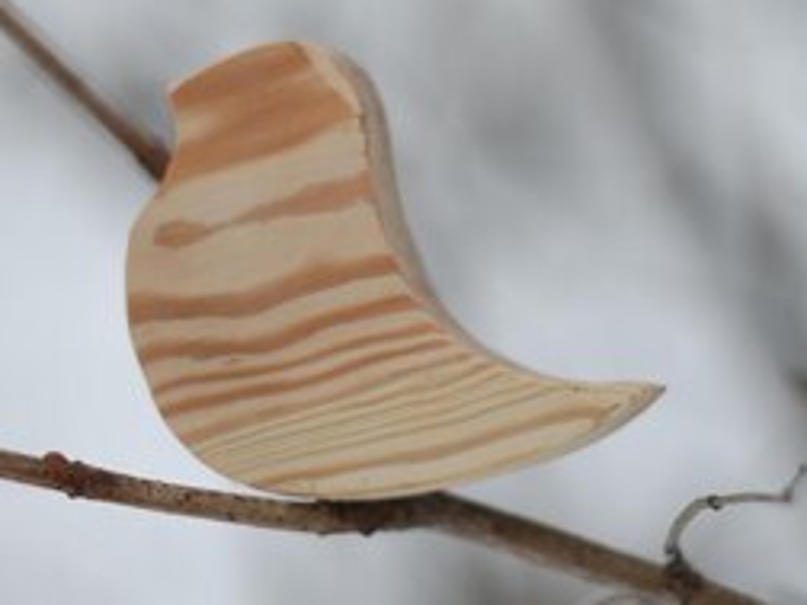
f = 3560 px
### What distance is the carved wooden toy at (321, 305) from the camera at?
Looks like 0.558 m.

